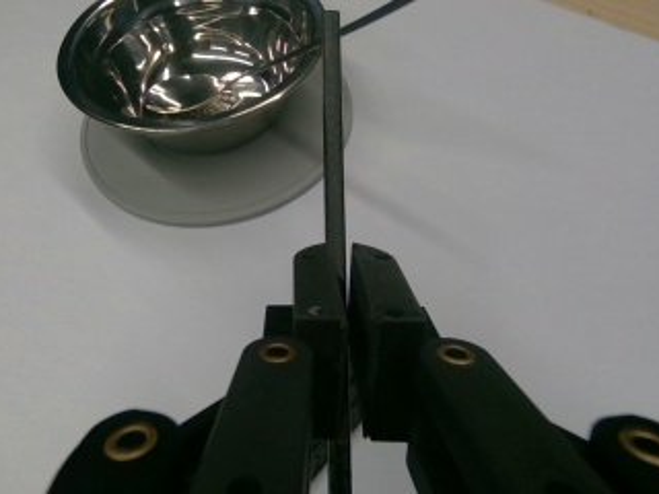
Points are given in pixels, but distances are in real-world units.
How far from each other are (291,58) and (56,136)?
0.152 m

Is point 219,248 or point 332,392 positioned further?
point 219,248

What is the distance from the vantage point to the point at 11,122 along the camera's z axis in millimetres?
264

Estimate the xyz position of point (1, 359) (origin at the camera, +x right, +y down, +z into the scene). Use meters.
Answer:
(-0.146, 0.050, 0.188)

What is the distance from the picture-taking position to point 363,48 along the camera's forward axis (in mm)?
297

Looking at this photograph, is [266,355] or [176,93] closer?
[266,355]

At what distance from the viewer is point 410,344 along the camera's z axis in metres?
0.074

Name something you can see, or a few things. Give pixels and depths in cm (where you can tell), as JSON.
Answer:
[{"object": "thin black stick", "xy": [332, 155]}, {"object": "flat round grey mat", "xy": [200, 184], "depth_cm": 23.2}]

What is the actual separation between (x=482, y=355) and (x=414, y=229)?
15.5cm

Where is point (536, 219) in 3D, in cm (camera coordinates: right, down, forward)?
(10.1, -1.4, 22.6)

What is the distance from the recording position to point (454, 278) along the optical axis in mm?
209

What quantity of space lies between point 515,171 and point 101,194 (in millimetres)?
221

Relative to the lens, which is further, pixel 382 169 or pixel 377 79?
pixel 377 79

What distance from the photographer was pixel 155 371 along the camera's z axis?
186mm

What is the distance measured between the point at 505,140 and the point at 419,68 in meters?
0.074

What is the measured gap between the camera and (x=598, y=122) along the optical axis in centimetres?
26.0

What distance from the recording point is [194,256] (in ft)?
0.705

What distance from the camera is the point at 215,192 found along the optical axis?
229 millimetres
